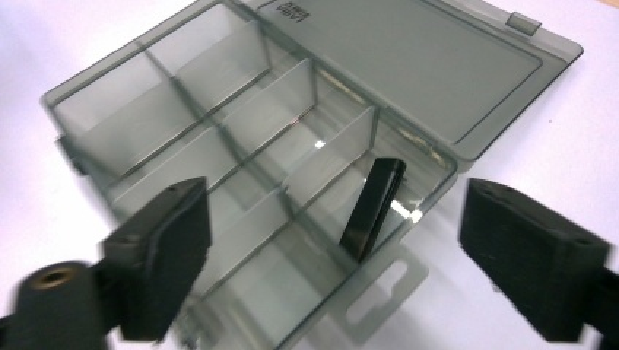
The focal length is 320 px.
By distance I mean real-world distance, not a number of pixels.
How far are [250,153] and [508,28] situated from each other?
198 mm

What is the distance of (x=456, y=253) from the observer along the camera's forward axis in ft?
0.531

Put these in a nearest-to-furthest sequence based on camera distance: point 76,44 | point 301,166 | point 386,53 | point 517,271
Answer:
point 517,271 → point 301,166 → point 386,53 → point 76,44

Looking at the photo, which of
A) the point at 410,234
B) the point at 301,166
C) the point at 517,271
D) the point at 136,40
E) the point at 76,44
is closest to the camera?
the point at 517,271

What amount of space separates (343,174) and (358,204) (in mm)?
25

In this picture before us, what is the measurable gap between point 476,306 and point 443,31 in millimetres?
183

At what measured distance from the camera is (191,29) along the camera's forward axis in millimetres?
211

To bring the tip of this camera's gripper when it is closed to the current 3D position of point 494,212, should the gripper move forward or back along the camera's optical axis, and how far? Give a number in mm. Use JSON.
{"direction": "back", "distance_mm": 31}

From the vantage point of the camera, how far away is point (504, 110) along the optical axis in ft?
0.616

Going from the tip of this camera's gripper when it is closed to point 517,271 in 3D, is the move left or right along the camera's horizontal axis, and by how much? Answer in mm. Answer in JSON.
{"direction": "right", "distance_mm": 40}

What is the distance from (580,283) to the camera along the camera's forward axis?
62 millimetres

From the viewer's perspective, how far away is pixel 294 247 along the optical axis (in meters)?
0.170

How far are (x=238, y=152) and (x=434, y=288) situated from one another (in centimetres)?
12.4

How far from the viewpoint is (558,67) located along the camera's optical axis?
0.199 metres

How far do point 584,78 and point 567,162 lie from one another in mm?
67

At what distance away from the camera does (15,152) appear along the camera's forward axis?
0.222m

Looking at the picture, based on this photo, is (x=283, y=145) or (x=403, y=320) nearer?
(x=403, y=320)

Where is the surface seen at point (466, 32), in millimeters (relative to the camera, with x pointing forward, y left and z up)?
(223, -111, 100)

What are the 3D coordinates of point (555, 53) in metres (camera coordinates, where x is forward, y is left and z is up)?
(0.203, -0.159, 0.078)

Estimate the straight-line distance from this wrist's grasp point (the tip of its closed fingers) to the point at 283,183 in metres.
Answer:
0.037

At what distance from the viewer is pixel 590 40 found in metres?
0.213

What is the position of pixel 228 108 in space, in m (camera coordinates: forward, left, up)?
(0.219, 0.056, 0.045)

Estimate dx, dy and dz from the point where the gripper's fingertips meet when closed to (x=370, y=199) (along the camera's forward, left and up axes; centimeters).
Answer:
(5.5, -2.3, -0.6)

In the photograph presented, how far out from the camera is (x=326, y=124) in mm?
204

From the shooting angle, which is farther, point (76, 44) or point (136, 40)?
point (76, 44)

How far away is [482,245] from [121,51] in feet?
0.717

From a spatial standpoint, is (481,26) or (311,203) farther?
(481,26)
